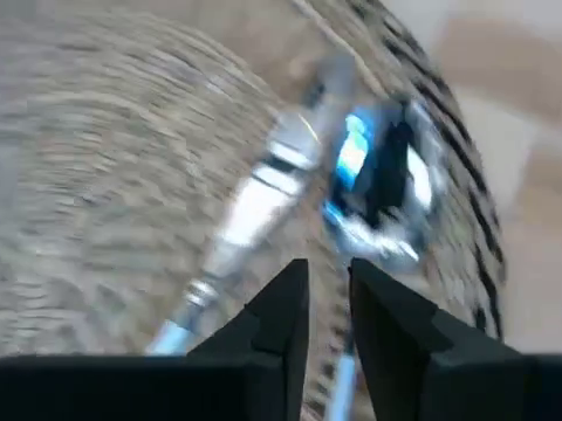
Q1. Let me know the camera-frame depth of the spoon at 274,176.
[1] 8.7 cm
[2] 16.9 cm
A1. [2]

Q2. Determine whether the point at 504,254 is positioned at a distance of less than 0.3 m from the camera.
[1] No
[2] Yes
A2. [2]

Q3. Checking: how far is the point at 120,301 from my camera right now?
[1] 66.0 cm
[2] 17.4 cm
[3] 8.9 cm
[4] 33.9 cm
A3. [2]

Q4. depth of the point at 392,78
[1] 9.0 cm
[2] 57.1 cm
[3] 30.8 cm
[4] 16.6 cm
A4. [4]

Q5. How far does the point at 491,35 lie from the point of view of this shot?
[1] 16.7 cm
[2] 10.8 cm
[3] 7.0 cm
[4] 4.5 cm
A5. [1]

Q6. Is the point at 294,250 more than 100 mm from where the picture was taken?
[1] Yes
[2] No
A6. [1]

